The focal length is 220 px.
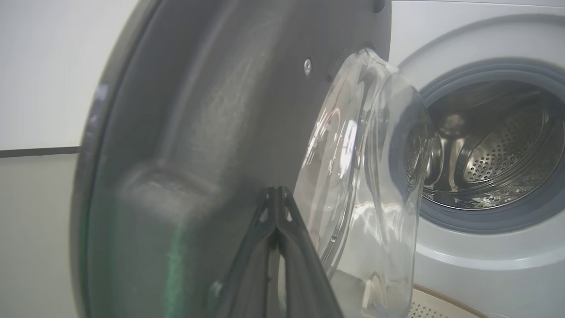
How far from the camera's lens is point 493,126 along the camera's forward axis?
61.6cm

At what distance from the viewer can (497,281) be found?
1.441ft

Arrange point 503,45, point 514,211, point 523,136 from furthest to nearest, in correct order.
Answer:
point 523,136
point 514,211
point 503,45

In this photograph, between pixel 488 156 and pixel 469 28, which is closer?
pixel 469 28

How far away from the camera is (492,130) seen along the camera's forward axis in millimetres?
621

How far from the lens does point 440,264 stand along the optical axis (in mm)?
486

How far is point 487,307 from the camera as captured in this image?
0.471 meters

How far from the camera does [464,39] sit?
35.0 cm

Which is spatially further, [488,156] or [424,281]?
[488,156]

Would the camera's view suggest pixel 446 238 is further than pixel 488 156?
No

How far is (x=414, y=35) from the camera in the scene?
14.49 inches

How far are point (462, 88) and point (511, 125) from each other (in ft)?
1.334

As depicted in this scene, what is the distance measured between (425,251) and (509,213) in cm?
17.9

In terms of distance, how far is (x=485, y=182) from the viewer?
2.192ft

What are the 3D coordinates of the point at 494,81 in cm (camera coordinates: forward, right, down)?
(35.2, 35.9, -15.1)

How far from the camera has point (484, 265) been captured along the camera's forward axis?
44.7 centimetres

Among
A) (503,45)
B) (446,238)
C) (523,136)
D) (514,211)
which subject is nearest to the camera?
(503,45)

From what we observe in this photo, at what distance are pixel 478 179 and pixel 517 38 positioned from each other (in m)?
0.503

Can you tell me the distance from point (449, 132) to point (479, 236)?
1.193 feet

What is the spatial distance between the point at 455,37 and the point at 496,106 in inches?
15.53

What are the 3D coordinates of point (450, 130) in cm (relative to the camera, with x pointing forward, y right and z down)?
(67.4, 52.8, -12.6)

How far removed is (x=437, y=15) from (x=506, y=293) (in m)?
0.574

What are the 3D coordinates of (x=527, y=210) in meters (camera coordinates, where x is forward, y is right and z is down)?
(0.388, 0.461, 0.075)
